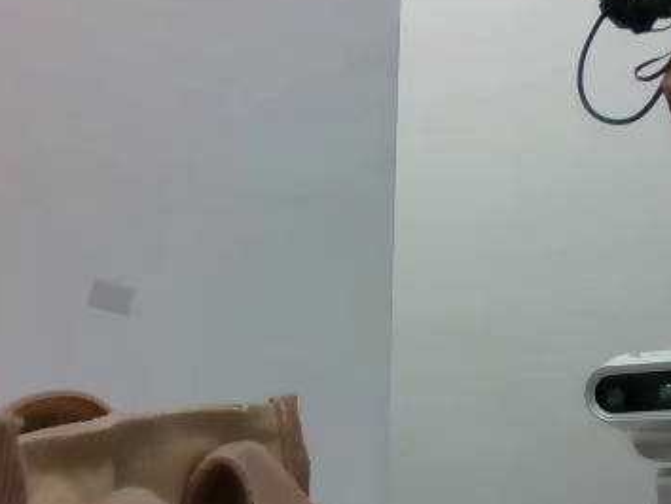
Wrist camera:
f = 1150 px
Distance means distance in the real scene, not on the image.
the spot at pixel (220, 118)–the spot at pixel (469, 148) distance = 5 ft.
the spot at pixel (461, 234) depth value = 8 ft.
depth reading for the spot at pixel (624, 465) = 7 ft.
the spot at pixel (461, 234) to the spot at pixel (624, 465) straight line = 2 ft.
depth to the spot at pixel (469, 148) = 8 ft.
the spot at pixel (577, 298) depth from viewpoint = 7 ft.
